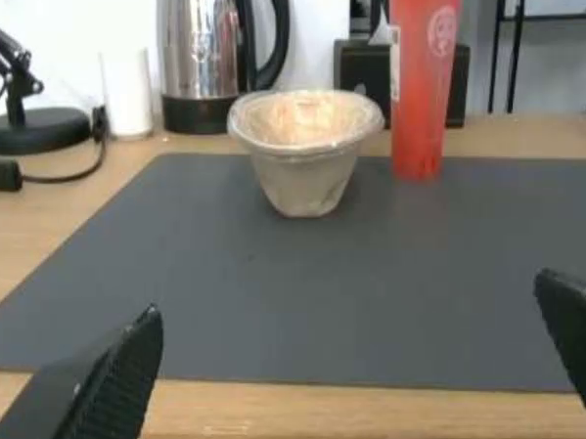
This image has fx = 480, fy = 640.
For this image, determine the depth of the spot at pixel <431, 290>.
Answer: approximately 336 millimeters
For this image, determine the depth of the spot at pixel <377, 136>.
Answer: approximately 722 millimeters
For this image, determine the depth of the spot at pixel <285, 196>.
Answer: approximately 437 millimeters
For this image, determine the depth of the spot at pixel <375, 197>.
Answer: approximately 500 millimeters
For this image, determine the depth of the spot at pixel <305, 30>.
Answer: approximately 845 millimeters
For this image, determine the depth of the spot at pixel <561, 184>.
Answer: approximately 528 millimeters
